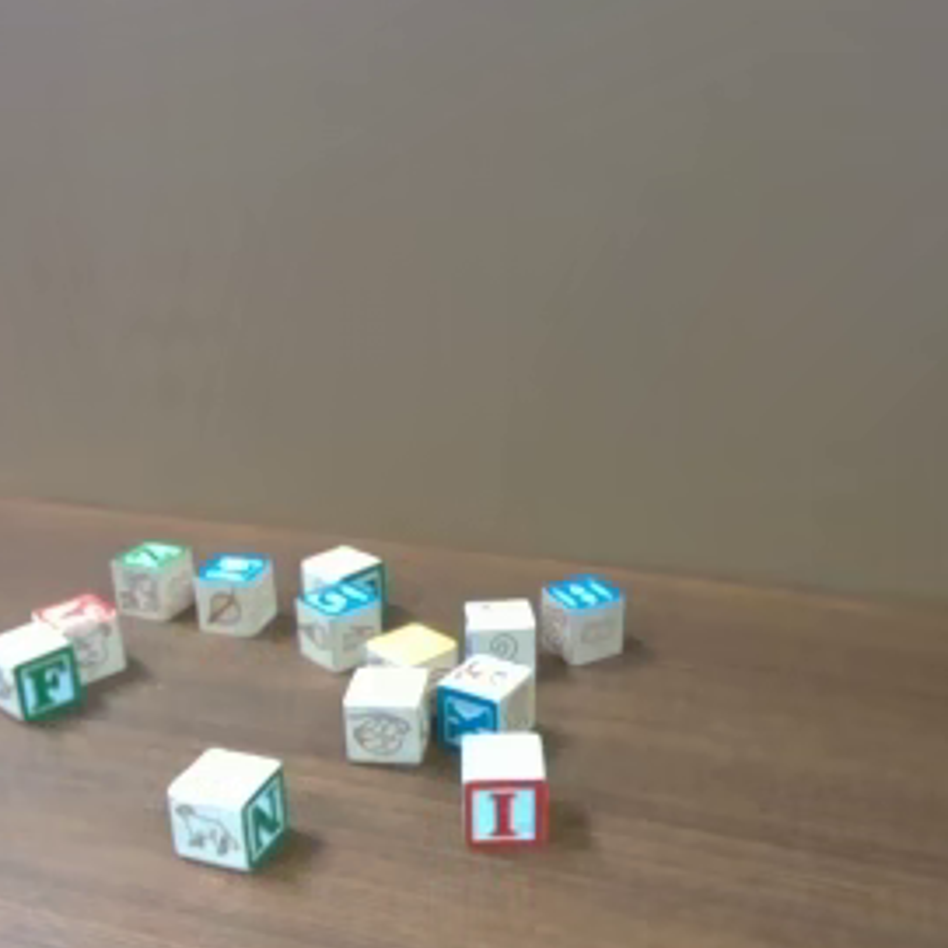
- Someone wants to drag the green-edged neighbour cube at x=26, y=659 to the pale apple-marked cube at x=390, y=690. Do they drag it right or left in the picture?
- Right.
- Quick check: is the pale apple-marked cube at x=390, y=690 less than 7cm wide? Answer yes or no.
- Yes.
